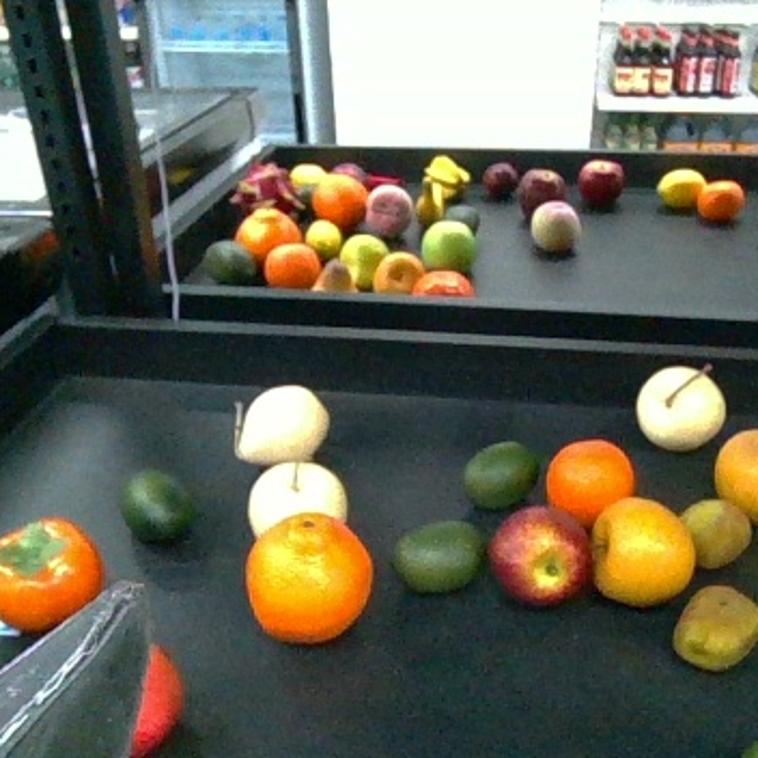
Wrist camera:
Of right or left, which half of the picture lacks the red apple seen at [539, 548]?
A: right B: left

B

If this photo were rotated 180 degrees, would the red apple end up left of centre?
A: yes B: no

A

